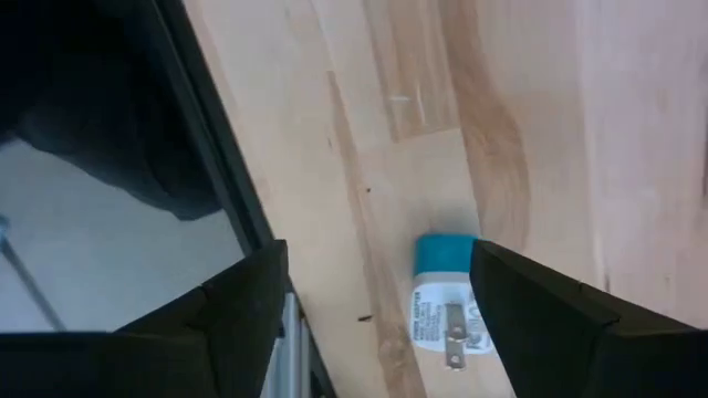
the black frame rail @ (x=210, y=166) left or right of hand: left
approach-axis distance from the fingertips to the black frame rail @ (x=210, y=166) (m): 0.07
